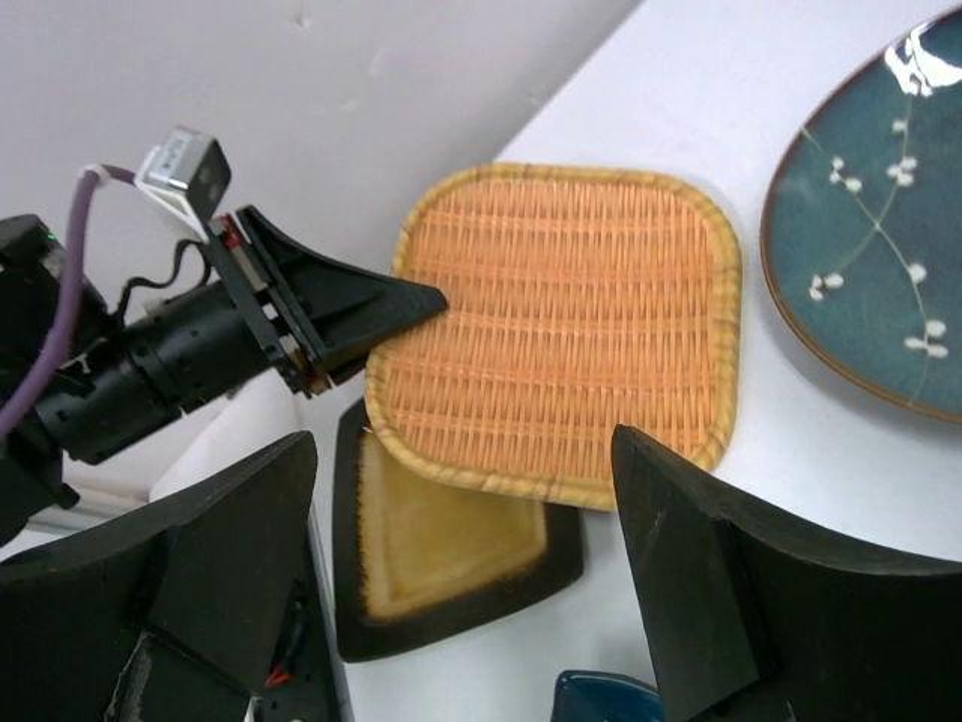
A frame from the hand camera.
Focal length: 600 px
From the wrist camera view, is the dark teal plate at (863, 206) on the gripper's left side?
no

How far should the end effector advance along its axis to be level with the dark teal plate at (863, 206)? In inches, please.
6.4 inches

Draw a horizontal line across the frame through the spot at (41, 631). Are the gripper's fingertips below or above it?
above

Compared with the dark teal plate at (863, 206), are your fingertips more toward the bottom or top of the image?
bottom

